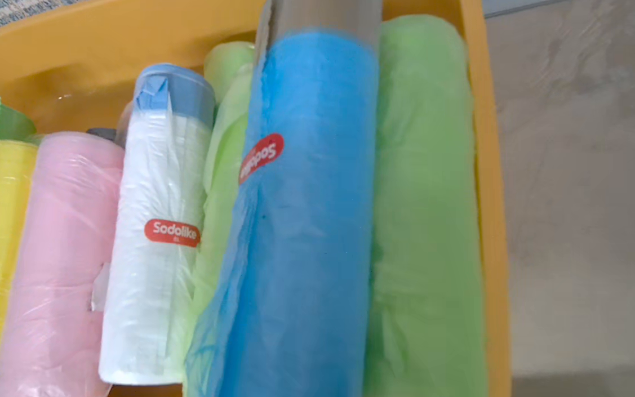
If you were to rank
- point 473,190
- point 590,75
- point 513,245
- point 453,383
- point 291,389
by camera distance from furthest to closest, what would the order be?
point 590,75 > point 513,245 > point 473,190 > point 453,383 > point 291,389

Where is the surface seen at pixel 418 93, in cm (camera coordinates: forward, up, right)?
(15.5, 3.6, 3.6)

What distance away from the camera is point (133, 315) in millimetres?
150

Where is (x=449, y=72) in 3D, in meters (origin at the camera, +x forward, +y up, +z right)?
(0.163, 0.045, 0.048)

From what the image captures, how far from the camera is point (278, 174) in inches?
4.69

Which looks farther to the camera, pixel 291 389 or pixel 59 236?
pixel 59 236

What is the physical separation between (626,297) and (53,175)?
285 mm

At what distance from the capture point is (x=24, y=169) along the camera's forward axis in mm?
189

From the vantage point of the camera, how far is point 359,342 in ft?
0.38

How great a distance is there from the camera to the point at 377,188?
14.1 centimetres

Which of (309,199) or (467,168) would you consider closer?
(309,199)

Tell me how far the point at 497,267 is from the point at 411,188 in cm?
4.1

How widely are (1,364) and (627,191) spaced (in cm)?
31.5

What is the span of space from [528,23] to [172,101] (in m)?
0.21

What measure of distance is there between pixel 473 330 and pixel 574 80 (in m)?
0.17

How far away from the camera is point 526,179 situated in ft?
0.76

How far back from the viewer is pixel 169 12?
0.24 m

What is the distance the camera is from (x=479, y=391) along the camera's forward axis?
0.422ft

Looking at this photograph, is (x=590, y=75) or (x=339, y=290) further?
(x=590, y=75)

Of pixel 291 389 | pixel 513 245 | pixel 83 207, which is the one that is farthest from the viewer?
pixel 513 245

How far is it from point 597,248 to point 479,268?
0.350 ft

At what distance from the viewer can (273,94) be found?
0.13 m

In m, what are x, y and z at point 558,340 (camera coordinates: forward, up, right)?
(0.206, -0.064, 0.112)
